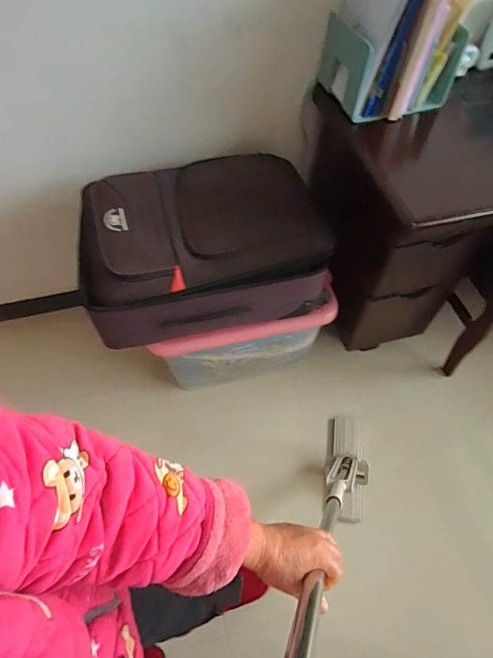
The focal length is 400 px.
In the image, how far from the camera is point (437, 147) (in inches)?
45.74

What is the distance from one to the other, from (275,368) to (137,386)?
49.4 cm

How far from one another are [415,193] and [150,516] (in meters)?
1.154

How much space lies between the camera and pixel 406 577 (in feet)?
4.003

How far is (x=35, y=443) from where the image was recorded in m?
0.264

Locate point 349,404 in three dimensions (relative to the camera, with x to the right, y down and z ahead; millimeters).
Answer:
(359, 264, 1380)

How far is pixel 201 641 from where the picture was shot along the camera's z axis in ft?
3.681

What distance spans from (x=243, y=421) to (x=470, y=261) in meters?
0.858

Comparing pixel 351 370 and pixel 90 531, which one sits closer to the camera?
pixel 90 531

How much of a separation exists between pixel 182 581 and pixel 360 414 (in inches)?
43.48

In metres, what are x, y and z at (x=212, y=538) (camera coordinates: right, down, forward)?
(-0.032, 0.192, 0.364)

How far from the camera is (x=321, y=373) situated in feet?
4.669

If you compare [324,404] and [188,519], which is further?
[324,404]

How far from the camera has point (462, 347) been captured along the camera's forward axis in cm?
136.3

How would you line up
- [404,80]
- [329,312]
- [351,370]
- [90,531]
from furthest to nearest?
[351,370] → [329,312] → [404,80] → [90,531]

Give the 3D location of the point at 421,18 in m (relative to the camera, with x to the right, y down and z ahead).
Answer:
(0.366, -0.651, 0.831)

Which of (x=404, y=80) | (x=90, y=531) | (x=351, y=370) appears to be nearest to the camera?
(x=90, y=531)

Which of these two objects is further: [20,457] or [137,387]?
[137,387]

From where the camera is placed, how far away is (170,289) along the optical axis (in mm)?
915

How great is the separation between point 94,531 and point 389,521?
1.254 m

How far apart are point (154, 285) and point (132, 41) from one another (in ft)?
1.680

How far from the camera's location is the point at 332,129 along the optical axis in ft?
3.438

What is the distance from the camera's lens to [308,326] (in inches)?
45.01
